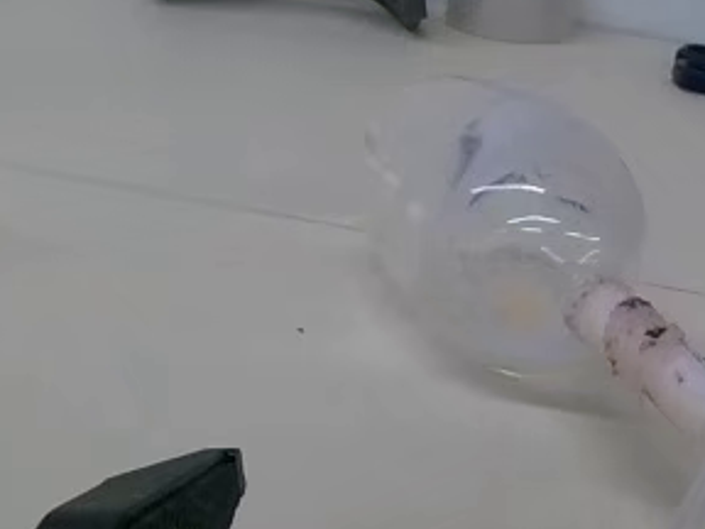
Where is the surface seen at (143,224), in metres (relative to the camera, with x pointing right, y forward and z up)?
(-0.068, 0.337, 0.012)

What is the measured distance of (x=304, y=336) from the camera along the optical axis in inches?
10.88

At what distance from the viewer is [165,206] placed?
0.35 metres

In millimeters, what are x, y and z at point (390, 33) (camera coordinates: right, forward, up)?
(25, 607, 137)

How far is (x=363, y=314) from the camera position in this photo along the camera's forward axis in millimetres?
288

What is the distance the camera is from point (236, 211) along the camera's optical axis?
1.152 feet

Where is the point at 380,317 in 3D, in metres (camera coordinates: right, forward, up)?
(0.009, 0.287, -0.016)

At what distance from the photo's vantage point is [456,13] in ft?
2.04

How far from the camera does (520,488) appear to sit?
21.8cm

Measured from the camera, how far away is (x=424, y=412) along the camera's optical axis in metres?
0.24

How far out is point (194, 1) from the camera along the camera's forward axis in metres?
0.63

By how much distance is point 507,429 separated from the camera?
24.0cm
